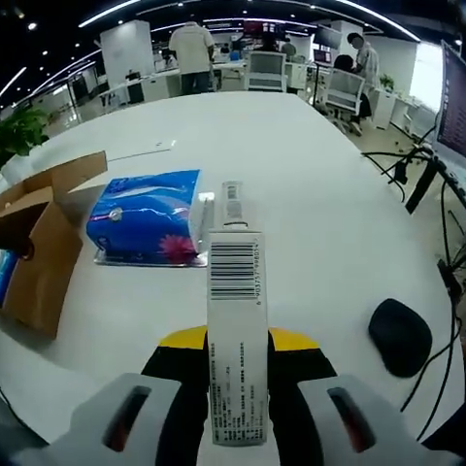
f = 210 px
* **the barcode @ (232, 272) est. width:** 0.021m
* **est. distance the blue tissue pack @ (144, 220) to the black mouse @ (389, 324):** 0.277m
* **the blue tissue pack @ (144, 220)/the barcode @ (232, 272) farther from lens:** The blue tissue pack
